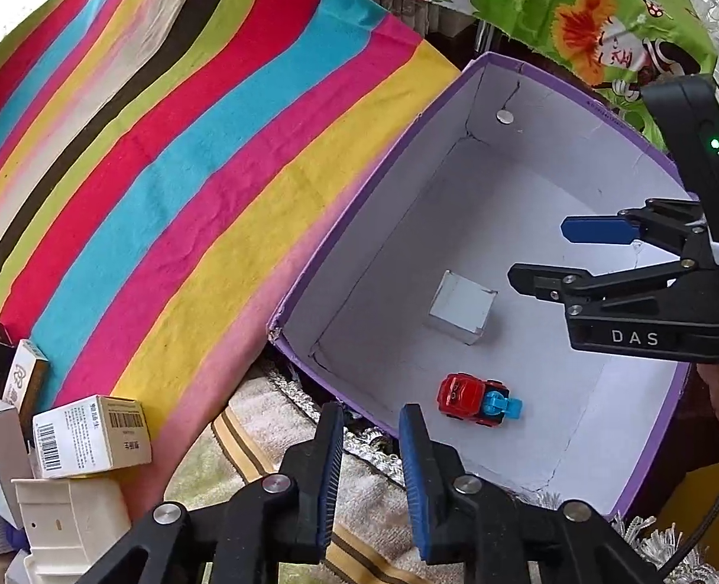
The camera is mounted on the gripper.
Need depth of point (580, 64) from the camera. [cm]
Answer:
31.2cm
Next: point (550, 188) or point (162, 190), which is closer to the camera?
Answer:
Point (162, 190)
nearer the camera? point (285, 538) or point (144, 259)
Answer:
Point (285, 538)
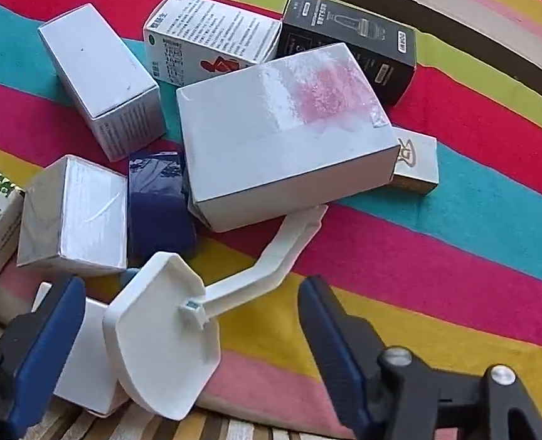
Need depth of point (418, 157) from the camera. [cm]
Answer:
20.2cm
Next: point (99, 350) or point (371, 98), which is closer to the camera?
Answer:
Point (99, 350)
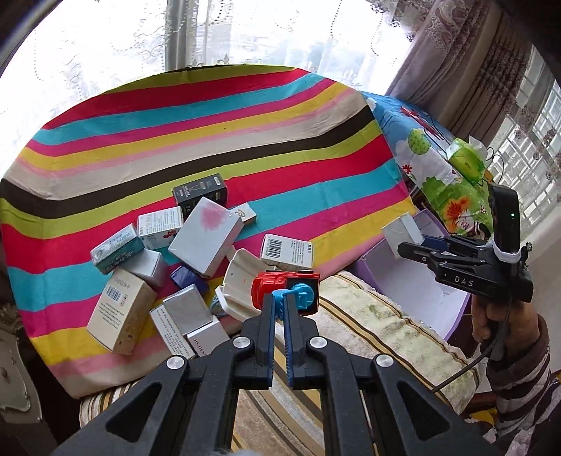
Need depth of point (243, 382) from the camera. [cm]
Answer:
6.6cm
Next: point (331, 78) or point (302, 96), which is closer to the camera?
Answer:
Point (302, 96)
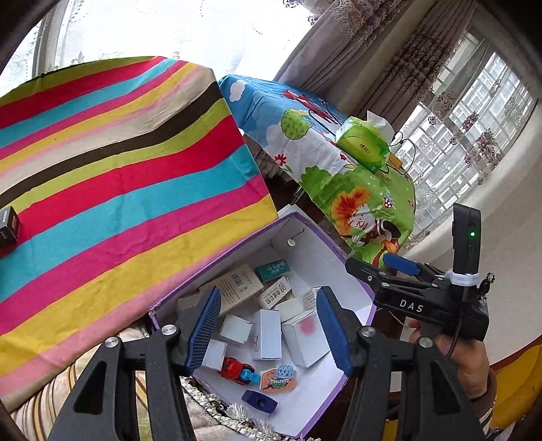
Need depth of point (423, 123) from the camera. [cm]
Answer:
112.0cm
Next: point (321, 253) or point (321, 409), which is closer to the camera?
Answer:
Point (321, 409)
